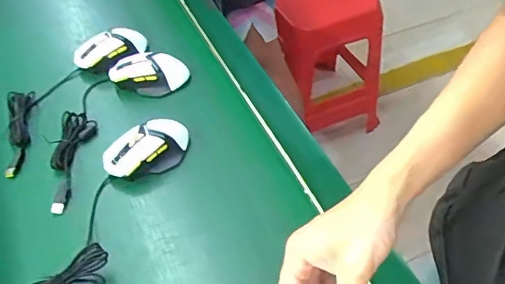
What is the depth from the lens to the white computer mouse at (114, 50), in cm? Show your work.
Opposite edges: (77, 67), (140, 33)
True span parallel to the image plane ≈ 11.8 cm
Span in the image = √((140 - 77)² + (67 - 33)²) = 72 px
Focal length ≈ 480 px
Distance = focal length · true span / span in the image = 480 · 11.8 / 72 = 78.7 cm
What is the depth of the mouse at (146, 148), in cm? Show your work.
Opposite edges: (102, 155), (190, 140)
True span parallel to the image plane ≈ 12.1 cm
Span in the image = √((190 - 102)² + (155 - 140)²) = 89 px
Distance = focal length · true span / span in the image = 480 · 12.1 / 89 = 65.3 cm
